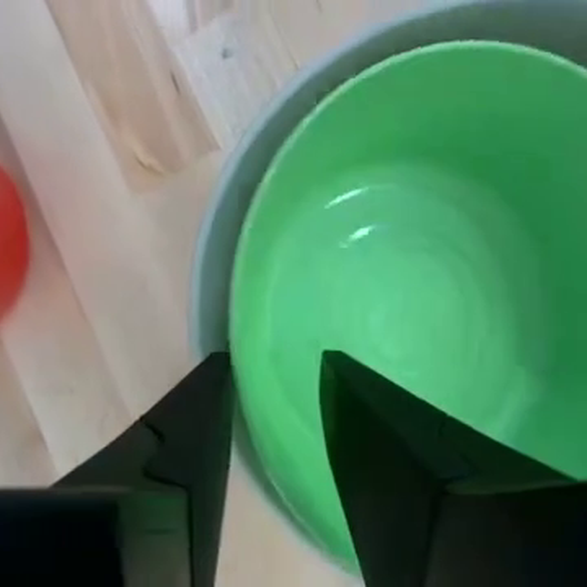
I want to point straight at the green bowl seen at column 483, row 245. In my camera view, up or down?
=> Should be up.
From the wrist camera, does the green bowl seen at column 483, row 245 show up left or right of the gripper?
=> Confirmed: right.
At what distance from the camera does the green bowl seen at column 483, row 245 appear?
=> Around 14.3 cm.
